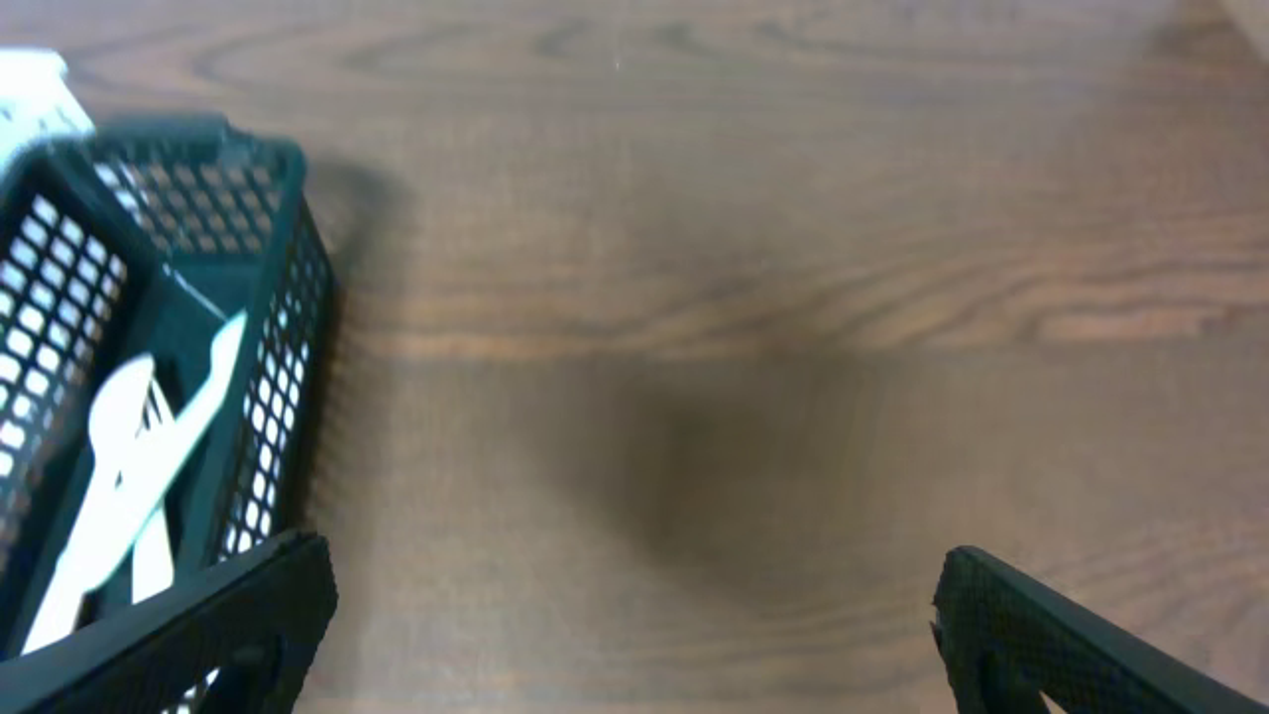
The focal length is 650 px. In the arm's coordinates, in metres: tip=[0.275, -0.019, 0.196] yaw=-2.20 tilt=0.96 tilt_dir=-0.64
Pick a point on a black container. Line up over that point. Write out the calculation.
Black container: pixel (161, 235)
Spot straight below the gripper: (621, 682)
Error right in the image ~ -0.246 m
Error up in the image ~ 0.203 m
Image right, in the arm's axes = (cos(yaw), sin(yaw)) = (cos(-2.20), sin(-2.20)) = (-0.589, -0.808)
Image up, in the arm's axes = (-sin(yaw), cos(yaw)) = (0.808, -0.589)
Move = error right * image right + error up * image up = -0.246 * (-0.589, -0.808) + 0.203 * (0.808, -0.589) = (0.309, 0.079) m
Target = tip + move = (0.275, -0.019) + (0.309, 0.079) = (0.584, 0.060) m
Distance to move = sqrt(0.309**2 + 0.079**2) = 0.319 m
Already lined up (within 0.02 m)? 0.319 >= 0.02, so no
